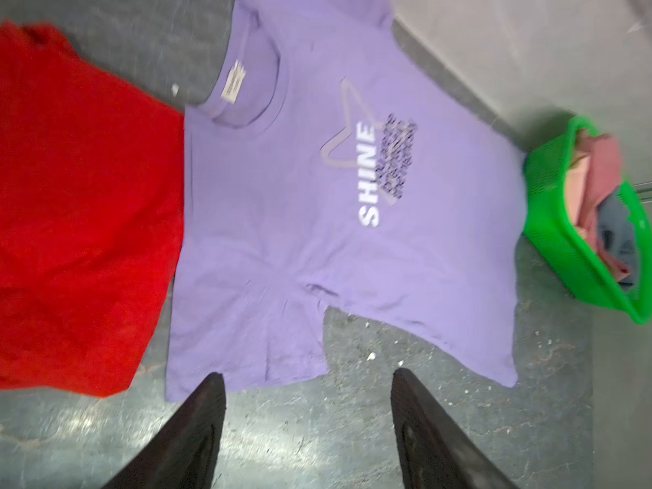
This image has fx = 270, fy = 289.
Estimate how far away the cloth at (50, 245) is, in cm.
21.3
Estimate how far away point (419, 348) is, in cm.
38.6
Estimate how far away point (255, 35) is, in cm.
33.8
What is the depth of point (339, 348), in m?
0.334
